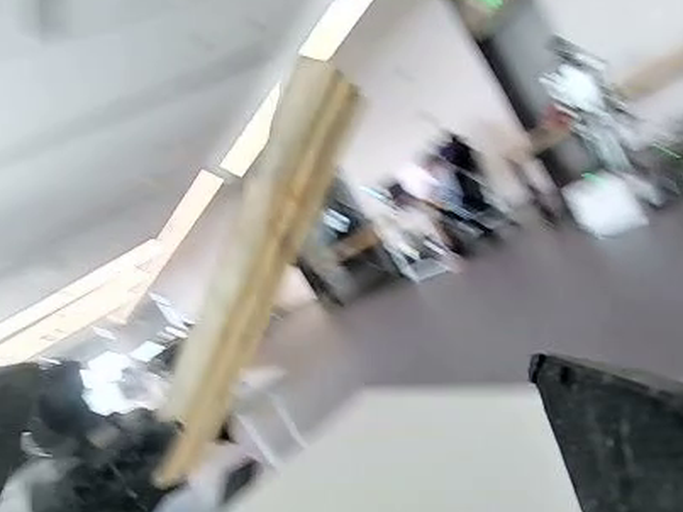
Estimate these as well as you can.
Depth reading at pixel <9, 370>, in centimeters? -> 8.0 cm.
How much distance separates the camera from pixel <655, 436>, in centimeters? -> 6.7 cm.
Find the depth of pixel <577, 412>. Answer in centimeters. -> 8.3 cm.
